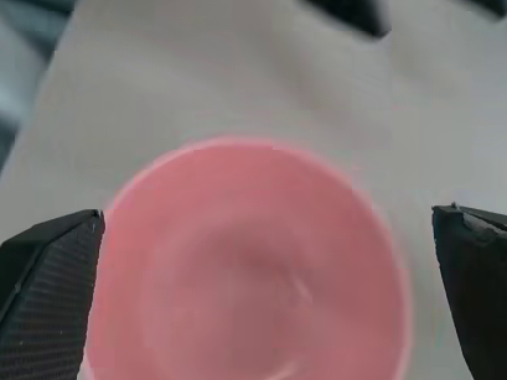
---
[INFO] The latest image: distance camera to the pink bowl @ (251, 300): 24.7 centimetres.
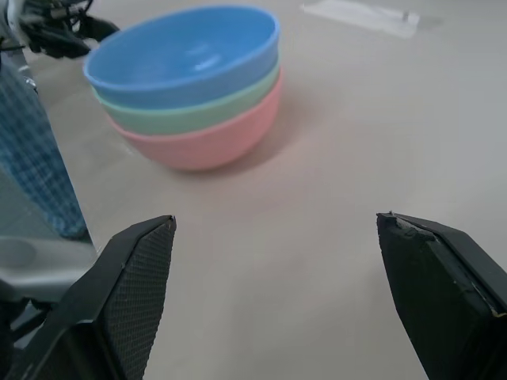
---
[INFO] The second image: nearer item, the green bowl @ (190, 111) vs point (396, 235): Point (396, 235).
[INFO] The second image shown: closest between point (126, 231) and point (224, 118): Point (126, 231).
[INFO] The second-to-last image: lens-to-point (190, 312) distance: 23.7 centimetres.
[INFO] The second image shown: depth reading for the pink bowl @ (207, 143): 21.7 centimetres.
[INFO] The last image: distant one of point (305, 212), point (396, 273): Point (305, 212).
